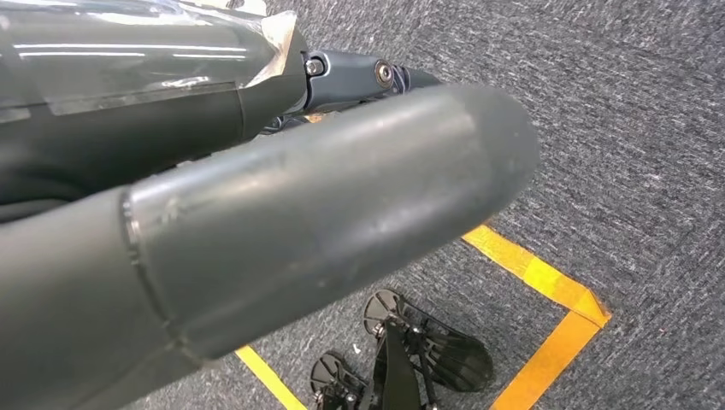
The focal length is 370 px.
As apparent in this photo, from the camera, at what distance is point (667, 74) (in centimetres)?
19.0

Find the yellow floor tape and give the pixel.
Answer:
(547, 290)
